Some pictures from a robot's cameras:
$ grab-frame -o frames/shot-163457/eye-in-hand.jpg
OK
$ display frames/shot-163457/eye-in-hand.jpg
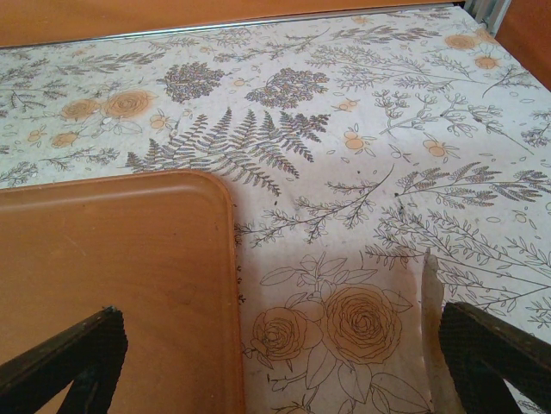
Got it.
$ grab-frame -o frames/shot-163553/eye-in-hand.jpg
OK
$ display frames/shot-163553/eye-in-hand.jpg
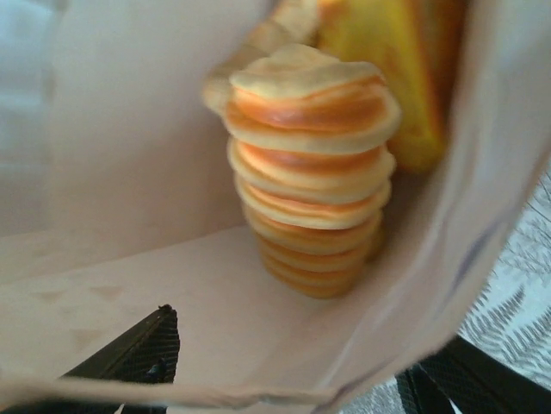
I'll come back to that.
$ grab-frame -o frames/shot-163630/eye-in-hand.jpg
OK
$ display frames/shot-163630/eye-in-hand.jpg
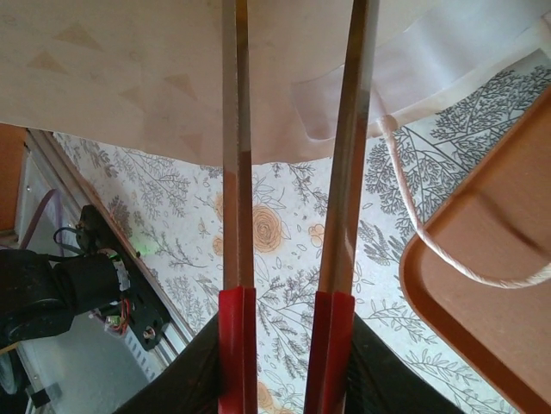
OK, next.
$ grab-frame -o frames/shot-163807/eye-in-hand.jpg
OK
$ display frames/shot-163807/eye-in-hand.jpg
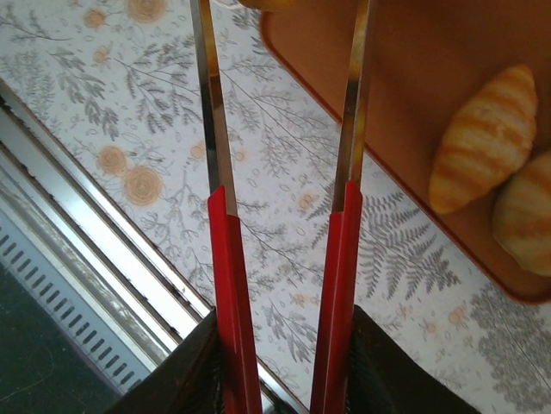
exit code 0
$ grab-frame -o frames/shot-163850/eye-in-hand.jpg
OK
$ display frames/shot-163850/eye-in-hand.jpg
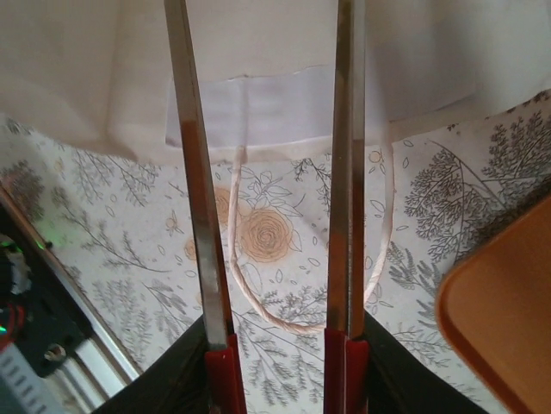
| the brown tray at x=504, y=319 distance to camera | 20.1 cm |
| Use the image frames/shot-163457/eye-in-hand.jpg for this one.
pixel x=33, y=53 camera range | 34.2 cm |
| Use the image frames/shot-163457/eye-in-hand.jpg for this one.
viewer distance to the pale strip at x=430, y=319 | 16.2 cm |
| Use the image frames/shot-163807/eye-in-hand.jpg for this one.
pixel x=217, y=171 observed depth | 9.4 cm |
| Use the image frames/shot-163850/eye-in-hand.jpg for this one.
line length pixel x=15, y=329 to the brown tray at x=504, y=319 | 38.0 cm |
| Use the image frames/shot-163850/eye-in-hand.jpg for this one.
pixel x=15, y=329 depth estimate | 29.1 cm |
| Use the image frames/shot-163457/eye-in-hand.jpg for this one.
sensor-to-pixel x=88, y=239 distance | 19.6 cm |
